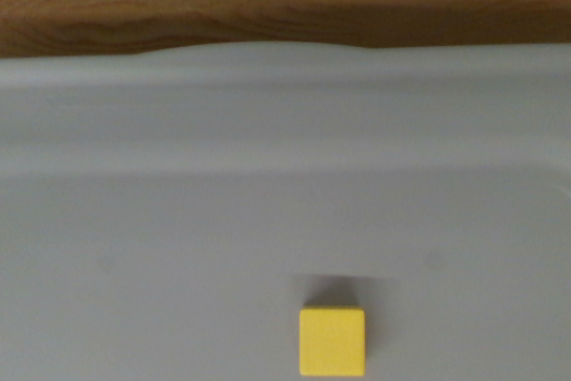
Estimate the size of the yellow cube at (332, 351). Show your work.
Physical size ≈ 4.5 cm
Opposite edges: (332, 308), (332, 376)
Apparent size = 376 − 308 = 68 px
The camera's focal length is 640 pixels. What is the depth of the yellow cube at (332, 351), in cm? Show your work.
Distance = focal length × physical size ÷ apparent size = 640 × 4.5 ÷ 68 = 42.4 cm
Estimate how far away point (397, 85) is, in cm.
47.4
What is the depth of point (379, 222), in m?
0.473
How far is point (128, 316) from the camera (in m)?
0.480
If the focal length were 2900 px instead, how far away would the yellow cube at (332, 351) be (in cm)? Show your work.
Distance = focal length × physical size ÷ apparent size = 2900 × 4.5 ÷ 68 = 191.9 cm
